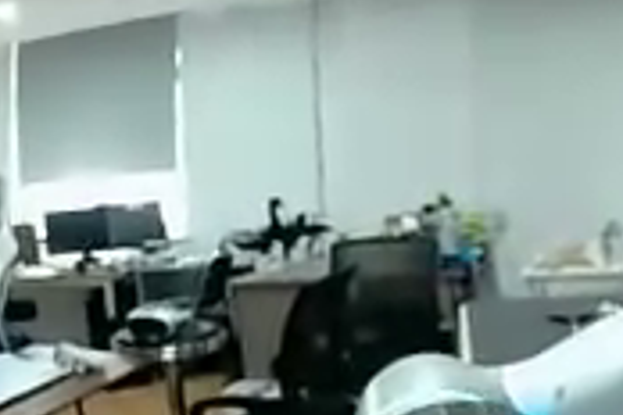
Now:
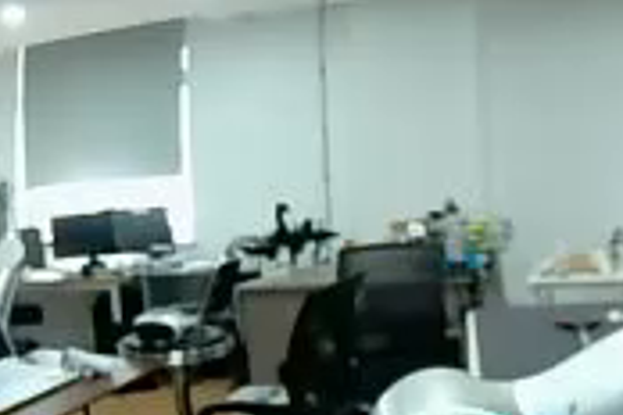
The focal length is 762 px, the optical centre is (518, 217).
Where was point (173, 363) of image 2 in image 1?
[166, 357]
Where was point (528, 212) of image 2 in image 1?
[521, 205]
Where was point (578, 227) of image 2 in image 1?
[571, 219]
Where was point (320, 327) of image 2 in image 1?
[313, 321]
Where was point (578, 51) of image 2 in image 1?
[571, 45]
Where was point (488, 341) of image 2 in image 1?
[481, 333]
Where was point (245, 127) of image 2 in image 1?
[238, 121]
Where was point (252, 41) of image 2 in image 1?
[245, 35]
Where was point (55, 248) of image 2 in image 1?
[49, 244]
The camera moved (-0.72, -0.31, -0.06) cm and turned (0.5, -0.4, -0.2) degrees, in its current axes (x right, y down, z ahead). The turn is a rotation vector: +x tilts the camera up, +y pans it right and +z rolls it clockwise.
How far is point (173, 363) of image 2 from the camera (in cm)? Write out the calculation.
Match in image 1: (166, 357)
Lens distortion: too large to triangulate
Estimated depth ≈ 201.9 cm
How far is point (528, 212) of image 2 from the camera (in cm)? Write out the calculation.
Match in image 1: (521, 205)
Lens distortion: small
Corrected for the turn = (521, 205) rotated by (-0.5, 0.4, 0.2) degrees = (526, 212)
Shift in x = 526 - 528 = -2 px, too small to triangulate
Estimated depth ≈ 483.2 cm
